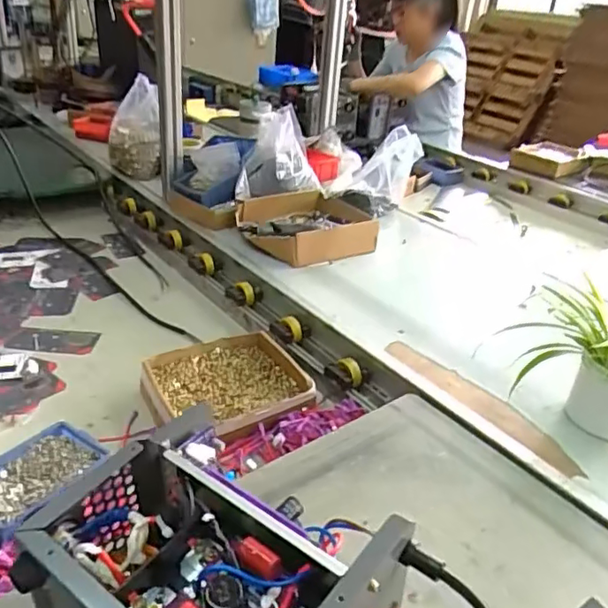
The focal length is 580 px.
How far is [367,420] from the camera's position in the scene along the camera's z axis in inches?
29.00

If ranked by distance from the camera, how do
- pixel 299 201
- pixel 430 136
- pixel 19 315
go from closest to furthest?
pixel 19 315 < pixel 299 201 < pixel 430 136

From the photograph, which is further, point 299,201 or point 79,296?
point 299,201

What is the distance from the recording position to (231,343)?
943 mm

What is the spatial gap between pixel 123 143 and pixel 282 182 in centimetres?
49.8

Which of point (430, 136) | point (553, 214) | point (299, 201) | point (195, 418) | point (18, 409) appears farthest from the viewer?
point (430, 136)

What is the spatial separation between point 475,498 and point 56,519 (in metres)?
0.436

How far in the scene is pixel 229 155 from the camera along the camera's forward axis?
1.334 meters

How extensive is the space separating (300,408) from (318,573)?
0.429 metres

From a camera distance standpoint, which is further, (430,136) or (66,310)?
(430,136)

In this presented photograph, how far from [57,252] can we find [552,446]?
1.078 metres

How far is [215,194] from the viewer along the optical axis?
1274 millimetres

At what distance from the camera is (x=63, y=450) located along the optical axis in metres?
0.712

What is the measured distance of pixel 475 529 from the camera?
0.597 meters

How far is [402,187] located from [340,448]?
39.24 inches

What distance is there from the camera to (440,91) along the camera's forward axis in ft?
6.481

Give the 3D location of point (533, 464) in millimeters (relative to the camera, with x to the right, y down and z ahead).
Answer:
(275, 193, 691)

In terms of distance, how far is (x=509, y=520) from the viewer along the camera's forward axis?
2.000 ft

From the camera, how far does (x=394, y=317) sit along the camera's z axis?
936 millimetres

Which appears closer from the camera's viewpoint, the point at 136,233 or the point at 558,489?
the point at 558,489

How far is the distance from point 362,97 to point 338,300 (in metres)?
1.188

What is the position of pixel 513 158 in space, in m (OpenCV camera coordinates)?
(0.654, -0.455, 1.802)

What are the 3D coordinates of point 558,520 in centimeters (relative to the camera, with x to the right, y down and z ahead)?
(27.1, 23.1, 61.5)
